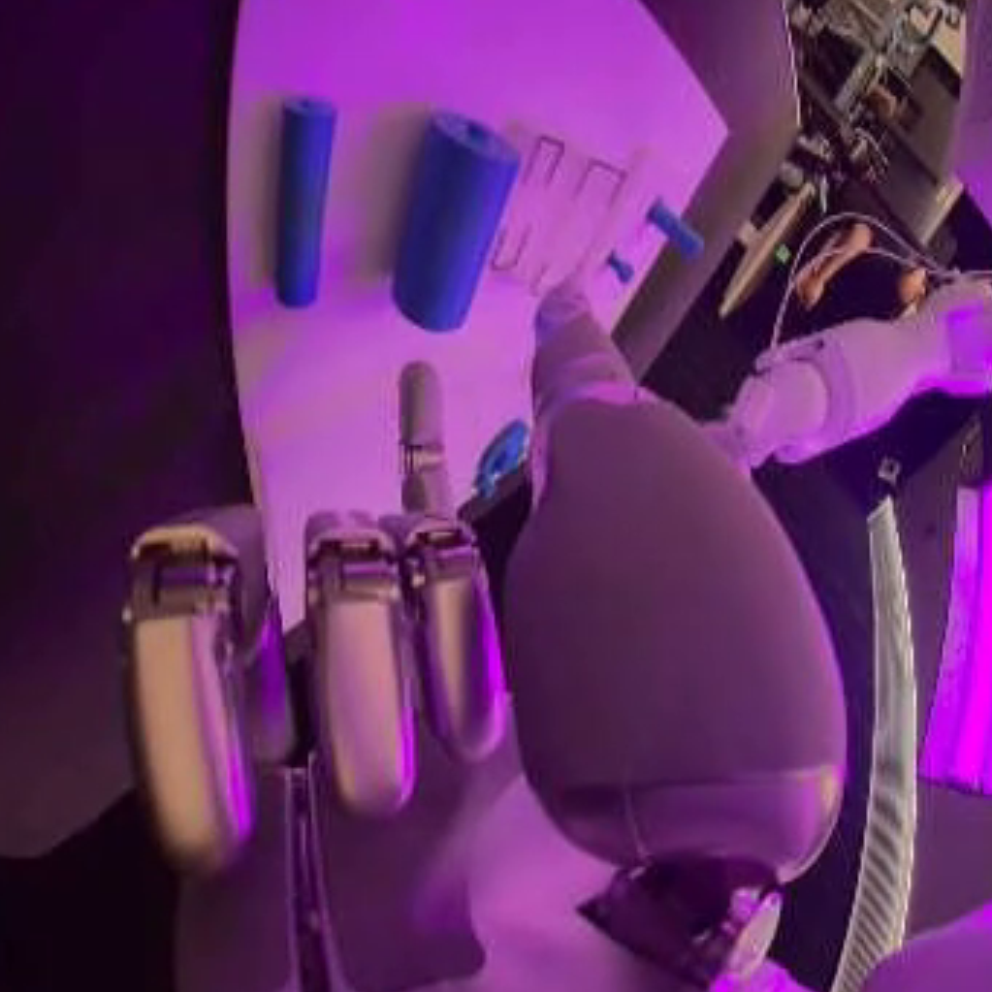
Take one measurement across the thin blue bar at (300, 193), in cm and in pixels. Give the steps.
Physical size: about 4.8 cm
Edges: (289, 307), (310, 101)
Size in pixels = sqrt((310 - 289)^2 + (307 - 101)^2) = 207 px
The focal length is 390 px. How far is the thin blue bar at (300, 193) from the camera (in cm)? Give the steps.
Depth = focal length * physical size / size in pixels = 390 * 4.8 / 207 = 9.0 cm
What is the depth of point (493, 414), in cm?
32.8
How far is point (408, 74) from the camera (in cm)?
9.6
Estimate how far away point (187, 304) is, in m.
0.091
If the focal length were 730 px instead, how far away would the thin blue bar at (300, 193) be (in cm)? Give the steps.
Depth = focal length * physical size / size in pixels = 730 * 4.8 / 207 = 16.9 cm
